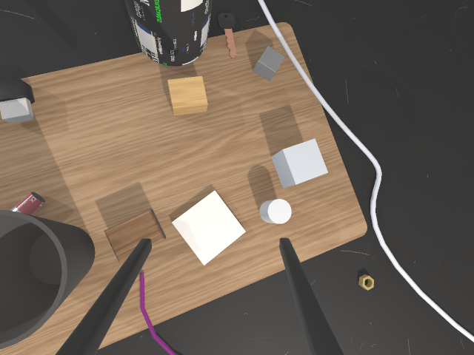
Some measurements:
Input: Distance of the block seen at x=187, y=95 from the gripper fingertips? Round it.
Output: About 17 centimeters straight-line.
Input: Lateral offset, tool tip to the cube seen at x=299, y=163? Round it.
Output: Around 7 centimeters to the right.
Input: What vertical correction in the tool frame aligns the tool tip with the cube seen at x=299, y=163? Round it.
Output: Around 1 centimeter up, I think.
